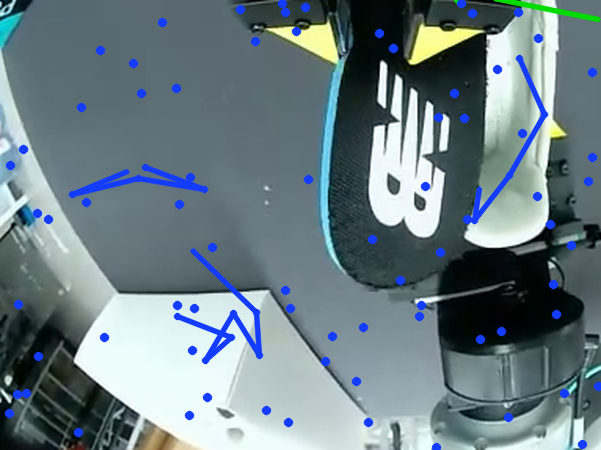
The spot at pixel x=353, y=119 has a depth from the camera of eleven centimetres.
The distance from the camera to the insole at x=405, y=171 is eleven centimetres.
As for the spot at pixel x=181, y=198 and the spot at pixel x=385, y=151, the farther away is the spot at pixel x=181, y=198.
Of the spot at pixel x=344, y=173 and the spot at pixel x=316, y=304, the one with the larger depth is the spot at pixel x=316, y=304.
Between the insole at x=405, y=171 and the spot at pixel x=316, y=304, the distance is twenty-seven centimetres.
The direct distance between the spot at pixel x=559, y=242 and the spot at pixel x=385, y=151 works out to thirteen centimetres.
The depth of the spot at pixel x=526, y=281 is fourteen centimetres.
